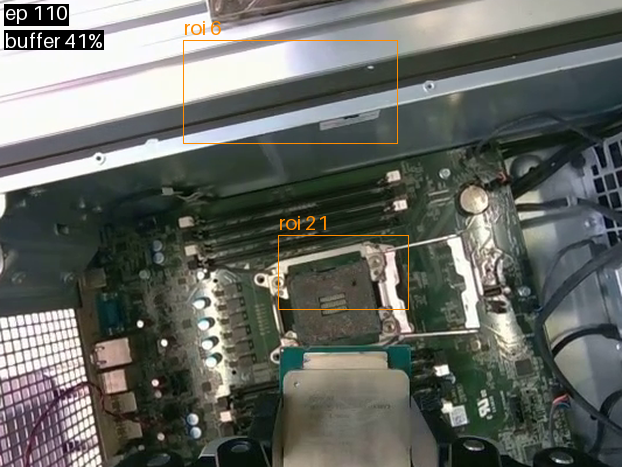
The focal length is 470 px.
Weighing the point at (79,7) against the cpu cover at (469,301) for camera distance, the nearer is the cpu cover at (469,301).
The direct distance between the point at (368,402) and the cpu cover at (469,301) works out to 19.3 cm.
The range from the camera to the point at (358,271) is 32.7 cm.
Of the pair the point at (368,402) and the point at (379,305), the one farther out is the point at (379,305).
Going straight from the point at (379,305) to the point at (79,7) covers 33.6 cm.
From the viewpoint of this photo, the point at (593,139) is 31.7 cm away.
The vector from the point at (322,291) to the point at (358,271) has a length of 2.9 cm.
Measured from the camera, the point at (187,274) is 33.4 cm away.
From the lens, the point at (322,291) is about 32.7 cm away.
